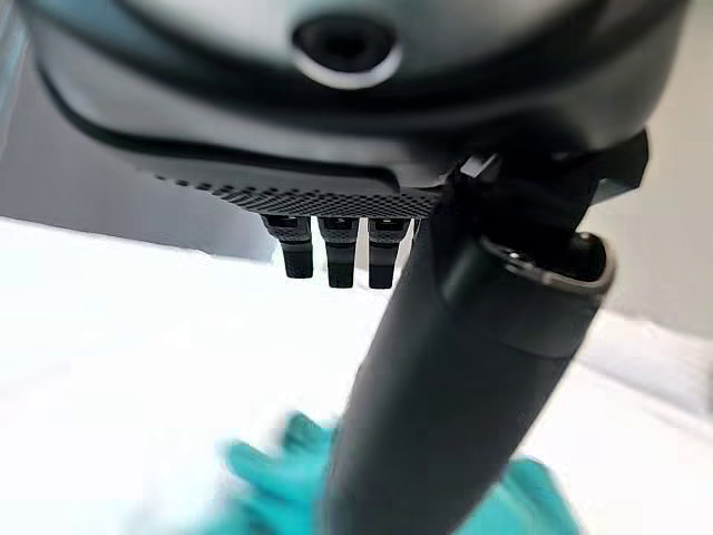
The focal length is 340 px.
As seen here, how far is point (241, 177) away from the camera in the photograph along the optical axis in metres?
0.06

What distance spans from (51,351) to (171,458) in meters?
0.13

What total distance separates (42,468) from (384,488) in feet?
0.66

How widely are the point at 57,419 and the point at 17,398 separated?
0.096ft

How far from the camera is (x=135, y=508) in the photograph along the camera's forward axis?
0.551 feet

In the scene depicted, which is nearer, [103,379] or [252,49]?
[252,49]

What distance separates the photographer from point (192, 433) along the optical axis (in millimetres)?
226

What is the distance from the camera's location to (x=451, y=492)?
0.205 ft

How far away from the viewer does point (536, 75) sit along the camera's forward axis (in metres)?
0.04

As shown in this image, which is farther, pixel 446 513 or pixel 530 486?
pixel 530 486

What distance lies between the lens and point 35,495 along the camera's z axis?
0.15 meters

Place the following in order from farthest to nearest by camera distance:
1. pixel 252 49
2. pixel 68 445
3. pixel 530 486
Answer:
1. pixel 530 486
2. pixel 68 445
3. pixel 252 49

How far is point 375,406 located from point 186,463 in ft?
0.66

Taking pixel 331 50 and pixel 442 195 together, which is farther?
pixel 442 195

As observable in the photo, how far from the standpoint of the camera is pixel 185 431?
225mm

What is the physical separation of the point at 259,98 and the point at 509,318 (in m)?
0.05

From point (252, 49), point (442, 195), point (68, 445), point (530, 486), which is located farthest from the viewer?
point (530, 486)

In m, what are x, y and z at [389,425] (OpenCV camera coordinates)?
(0.003, 0.027, 0.063)

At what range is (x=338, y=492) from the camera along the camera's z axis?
0.251 ft

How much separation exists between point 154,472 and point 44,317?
195mm

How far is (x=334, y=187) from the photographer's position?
6.5 centimetres

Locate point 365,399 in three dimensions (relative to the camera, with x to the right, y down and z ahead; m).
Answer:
(-0.001, 0.024, 0.067)

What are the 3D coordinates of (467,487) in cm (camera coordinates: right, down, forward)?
(1.7, 3.7, 6.1)
